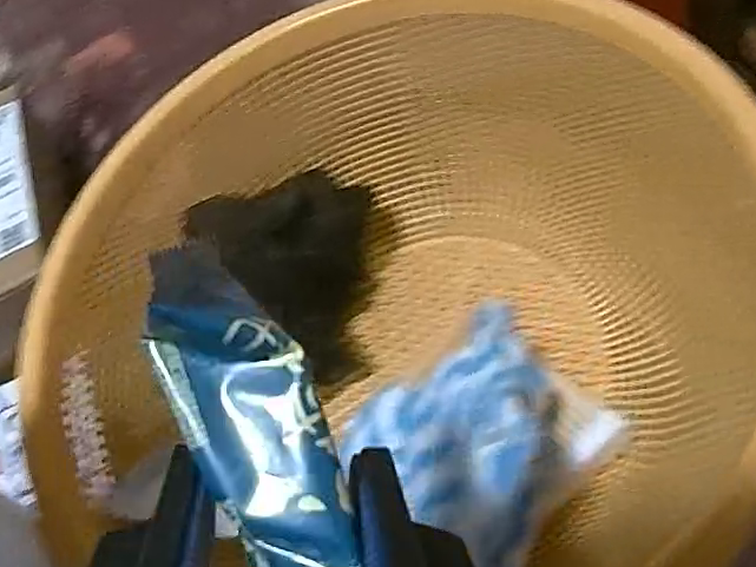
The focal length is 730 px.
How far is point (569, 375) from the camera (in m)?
0.279
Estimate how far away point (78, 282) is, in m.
0.288
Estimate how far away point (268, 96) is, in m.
0.316
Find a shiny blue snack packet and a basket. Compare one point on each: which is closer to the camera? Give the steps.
Shiny blue snack packet: pixel (234, 376), depth ~ 10.7 cm
Basket: pixel (554, 153), depth ~ 29.0 cm
Comparison: 10.7 < 29.0
Closer: shiny blue snack packet
